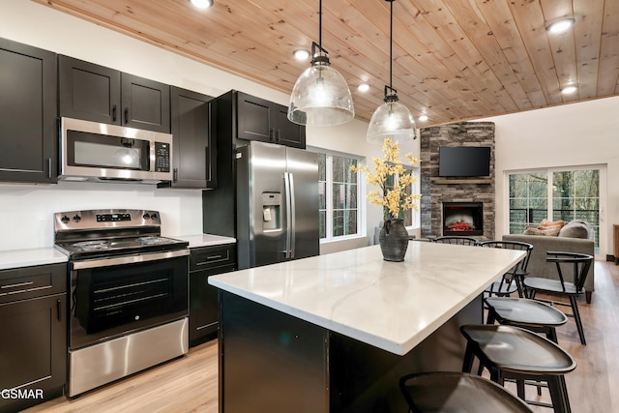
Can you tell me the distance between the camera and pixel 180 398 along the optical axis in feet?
6.48

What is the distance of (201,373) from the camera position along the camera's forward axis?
89.7 inches

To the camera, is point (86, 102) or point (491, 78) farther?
point (491, 78)

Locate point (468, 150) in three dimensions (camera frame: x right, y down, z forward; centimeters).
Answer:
(356, -125, 701)

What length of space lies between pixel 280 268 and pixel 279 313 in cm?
48

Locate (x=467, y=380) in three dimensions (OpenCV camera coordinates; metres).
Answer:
(0.54, 0.60, 1.08)

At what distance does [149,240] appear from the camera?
2.56m

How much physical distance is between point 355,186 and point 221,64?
293 centimetres

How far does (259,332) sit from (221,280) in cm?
30

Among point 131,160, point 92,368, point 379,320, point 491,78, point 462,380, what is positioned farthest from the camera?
point 491,78

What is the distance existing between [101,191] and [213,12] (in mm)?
1688

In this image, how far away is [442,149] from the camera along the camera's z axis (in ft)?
23.2

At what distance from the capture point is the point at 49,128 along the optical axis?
2123mm

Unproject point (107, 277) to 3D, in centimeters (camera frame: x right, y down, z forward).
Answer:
(-135, 47, 210)

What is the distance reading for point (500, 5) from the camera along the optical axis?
7.41 ft

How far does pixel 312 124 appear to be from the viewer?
215cm

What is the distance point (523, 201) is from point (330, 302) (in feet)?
25.6

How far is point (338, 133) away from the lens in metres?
4.76

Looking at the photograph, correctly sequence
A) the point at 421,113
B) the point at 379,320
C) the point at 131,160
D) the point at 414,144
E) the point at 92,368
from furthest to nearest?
the point at 414,144, the point at 421,113, the point at 131,160, the point at 92,368, the point at 379,320

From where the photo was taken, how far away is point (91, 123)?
2.28 meters

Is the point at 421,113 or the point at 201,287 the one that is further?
the point at 421,113

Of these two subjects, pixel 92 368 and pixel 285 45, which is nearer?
pixel 92 368

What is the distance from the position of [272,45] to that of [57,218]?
7.34 ft
